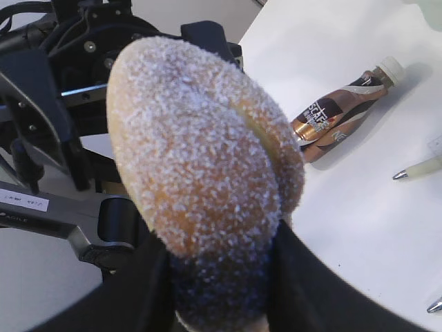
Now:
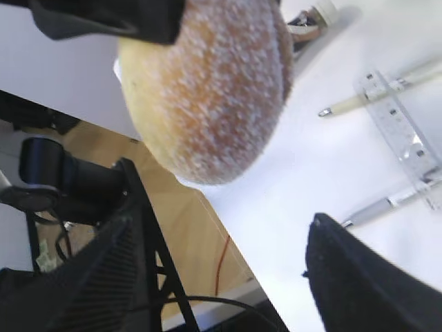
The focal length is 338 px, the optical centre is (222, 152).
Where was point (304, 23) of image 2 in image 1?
[369, 83]
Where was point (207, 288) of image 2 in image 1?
out of view
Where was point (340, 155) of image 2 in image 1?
[419, 221]
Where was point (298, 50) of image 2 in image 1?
[365, 109]
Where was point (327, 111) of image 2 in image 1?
[402, 173]
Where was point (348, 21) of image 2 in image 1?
[417, 78]
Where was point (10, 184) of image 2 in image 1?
[90, 242]
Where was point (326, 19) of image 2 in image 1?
[392, 77]
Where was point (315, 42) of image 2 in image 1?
[382, 101]
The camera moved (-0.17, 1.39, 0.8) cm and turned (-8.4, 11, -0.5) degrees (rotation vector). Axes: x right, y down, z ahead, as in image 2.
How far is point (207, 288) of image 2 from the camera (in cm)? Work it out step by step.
Match in image 1: out of view, so can't triangulate
Depth by eye ≈ 134.8 cm
